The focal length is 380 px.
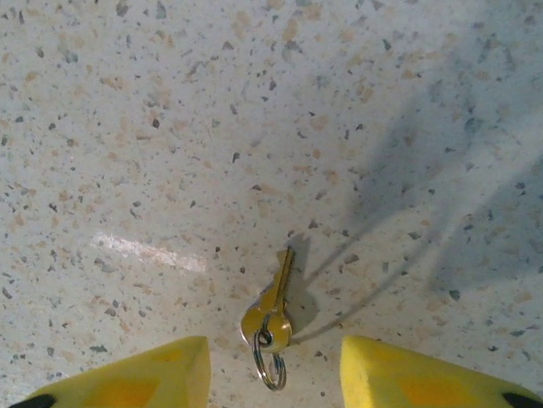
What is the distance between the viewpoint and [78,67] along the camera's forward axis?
0.315 feet

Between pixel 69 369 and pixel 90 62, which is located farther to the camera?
pixel 69 369

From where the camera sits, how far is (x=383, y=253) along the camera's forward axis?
9.2cm

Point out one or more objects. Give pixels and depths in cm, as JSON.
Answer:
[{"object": "key", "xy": [272, 304], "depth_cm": 10.0}]

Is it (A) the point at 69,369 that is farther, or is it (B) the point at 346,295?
(A) the point at 69,369

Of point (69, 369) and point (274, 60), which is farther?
point (69, 369)

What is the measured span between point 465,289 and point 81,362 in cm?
11.4

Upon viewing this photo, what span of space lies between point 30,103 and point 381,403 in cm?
10.9

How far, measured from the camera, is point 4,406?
130 millimetres

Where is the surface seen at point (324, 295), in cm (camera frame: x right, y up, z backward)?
(1.4, -2.4, -9.7)

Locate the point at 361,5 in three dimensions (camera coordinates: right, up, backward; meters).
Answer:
(0.019, 0.042, -0.081)

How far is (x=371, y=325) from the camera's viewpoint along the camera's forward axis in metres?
0.10

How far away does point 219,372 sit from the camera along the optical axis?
109 millimetres

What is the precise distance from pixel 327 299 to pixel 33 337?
95 millimetres

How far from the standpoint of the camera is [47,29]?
0.10 metres

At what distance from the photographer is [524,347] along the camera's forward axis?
0.09m

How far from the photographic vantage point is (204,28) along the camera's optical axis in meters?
0.09

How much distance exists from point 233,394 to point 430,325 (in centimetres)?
5.9
